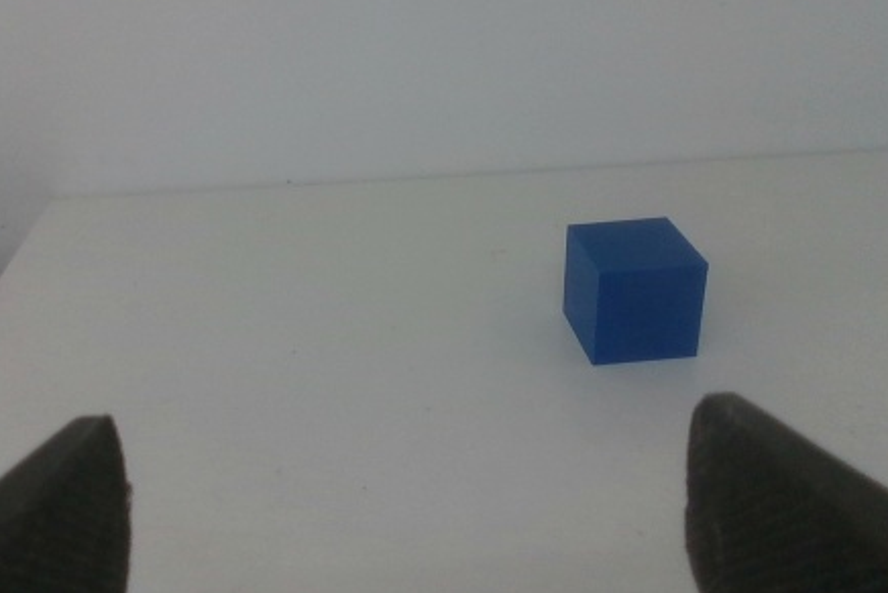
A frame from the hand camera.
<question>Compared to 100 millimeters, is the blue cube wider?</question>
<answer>no</answer>
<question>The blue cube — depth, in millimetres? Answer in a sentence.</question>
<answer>The scene depth at the blue cube is 421 millimeters.</answer>
